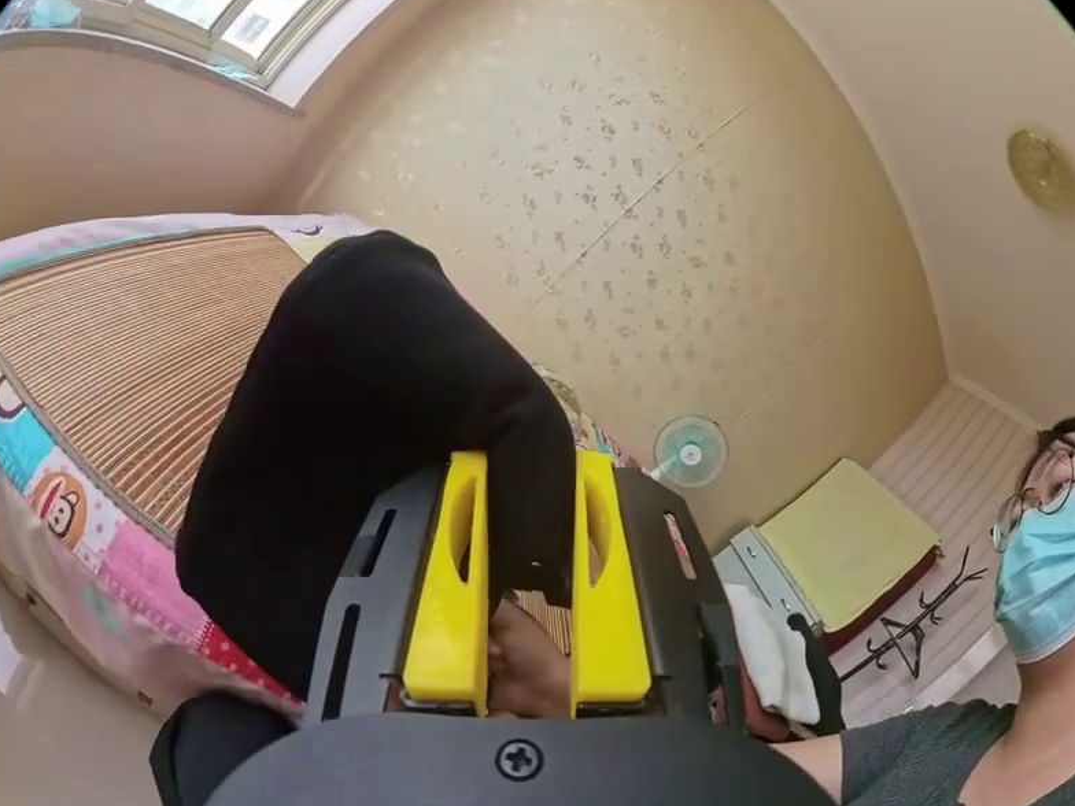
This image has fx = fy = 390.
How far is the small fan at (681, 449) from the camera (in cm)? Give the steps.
Real size ≈ 35.6 cm
Endpoints: (656, 444), (726, 458)
Apparent size = √((726 - 656)² + (458 - 444)²) = 71 px
Distance from the camera = focal length · real size / apparent size = 390 · 35.6 / 71 = 195.5 cm
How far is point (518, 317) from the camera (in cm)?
176.2
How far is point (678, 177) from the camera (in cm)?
145.9
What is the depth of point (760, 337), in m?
1.847
